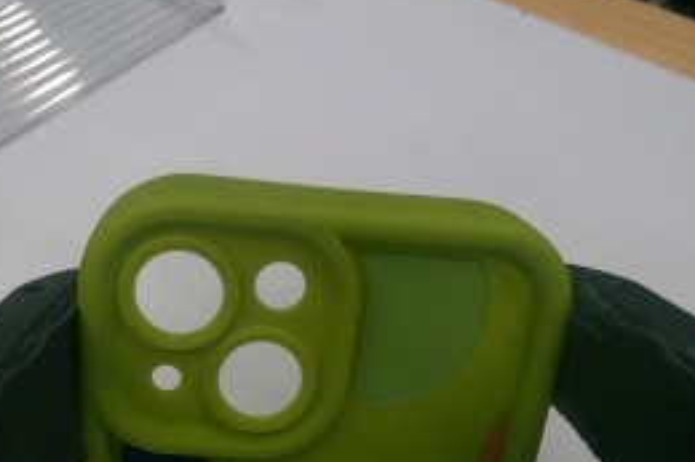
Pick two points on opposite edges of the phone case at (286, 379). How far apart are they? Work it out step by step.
True size ~ 6.7 cm
Edges: (81, 379), (551, 379)
Size in the image = 551 - 81 = 470 px
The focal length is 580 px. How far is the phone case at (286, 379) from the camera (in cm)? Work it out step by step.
Distance from the camera = focal length * true size / size in the image = 580 * 6.7 / 470 = 8.3 cm
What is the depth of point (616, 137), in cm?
27.7
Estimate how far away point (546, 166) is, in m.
0.265
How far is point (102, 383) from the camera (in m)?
0.082
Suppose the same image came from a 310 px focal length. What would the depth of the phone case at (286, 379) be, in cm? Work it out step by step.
Distance from the camera = focal length * true size / size in the image = 310 * 6.7 / 470 = 4.4 cm
